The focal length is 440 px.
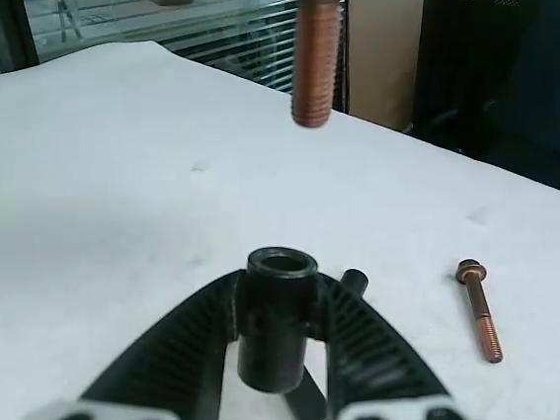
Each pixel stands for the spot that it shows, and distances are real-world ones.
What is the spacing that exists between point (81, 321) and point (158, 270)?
0.06 meters

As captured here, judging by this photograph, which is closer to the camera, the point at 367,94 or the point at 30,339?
the point at 30,339

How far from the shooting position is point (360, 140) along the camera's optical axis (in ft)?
1.60

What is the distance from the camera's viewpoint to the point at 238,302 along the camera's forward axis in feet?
0.40

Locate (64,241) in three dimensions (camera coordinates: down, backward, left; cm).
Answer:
(2.3, -33.1, 15.7)

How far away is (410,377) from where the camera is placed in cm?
8.7

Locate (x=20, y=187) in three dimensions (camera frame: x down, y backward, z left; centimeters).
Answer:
(-1.9, -38.7, 22.0)

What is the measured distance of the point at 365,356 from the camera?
92mm

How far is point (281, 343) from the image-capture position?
121mm

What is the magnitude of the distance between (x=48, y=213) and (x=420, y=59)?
1.36 m

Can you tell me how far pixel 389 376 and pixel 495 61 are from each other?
51.7 cm

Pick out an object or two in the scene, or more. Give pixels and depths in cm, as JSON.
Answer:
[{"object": "sleeve", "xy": [278, 325], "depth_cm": 11.9}, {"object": "loose bolt", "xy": [480, 311], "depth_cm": 27.4}]

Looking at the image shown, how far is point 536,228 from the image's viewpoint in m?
0.36

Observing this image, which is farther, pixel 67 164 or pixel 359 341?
pixel 67 164

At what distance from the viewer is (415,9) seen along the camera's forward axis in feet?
4.31

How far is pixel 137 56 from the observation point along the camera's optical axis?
0.69 metres

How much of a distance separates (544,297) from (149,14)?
793mm

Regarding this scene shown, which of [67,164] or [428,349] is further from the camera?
[67,164]
